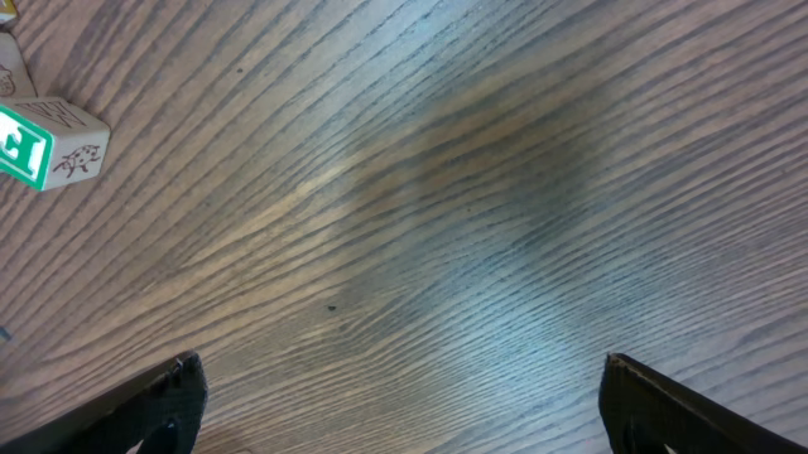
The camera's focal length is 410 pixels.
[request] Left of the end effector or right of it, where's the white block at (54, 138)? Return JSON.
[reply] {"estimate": "left"}
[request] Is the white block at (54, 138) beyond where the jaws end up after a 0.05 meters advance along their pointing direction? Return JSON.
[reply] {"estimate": true}
